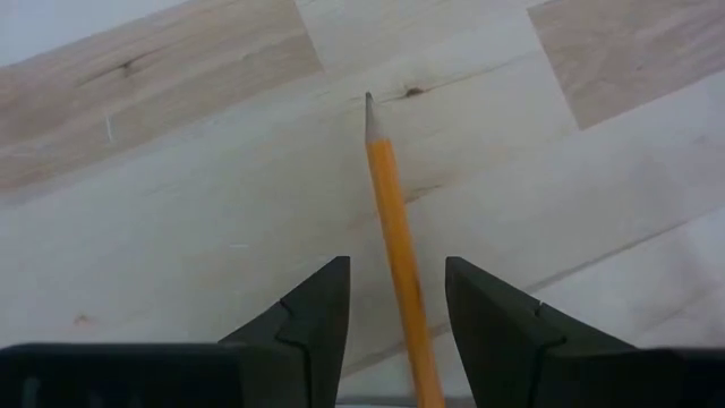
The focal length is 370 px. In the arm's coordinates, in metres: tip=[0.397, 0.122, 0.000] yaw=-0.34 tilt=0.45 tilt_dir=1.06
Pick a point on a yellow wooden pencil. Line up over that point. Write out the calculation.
Yellow wooden pencil: pixel (387, 221)
Spot straight below the gripper: (395, 266)
Gap right in the image ≈ -0.002 m
Gap up in the image ≈ 0.014 m
Image right, in the arm's axes = (cos(yaw), sin(yaw)) = (cos(-0.34), sin(-0.34)) = (0.943, -0.333)
Image up, in the arm's axes = (-sin(yaw), cos(yaw)) = (0.333, 0.943)
Move = gap right * image right + gap up * image up = -0.002 * (0.943, -0.333) + 0.014 * (0.333, 0.943) = (0.003, 0.014) m
Target = tip + move = (0.397, 0.122) + (0.003, 0.014) = (0.400, 0.136) m
Length of the move = sqrt(0.003^2 + 0.014^2) = 0.014 m
Already lined up (within 0.02 m)? 0.014 < 0.02, so yes
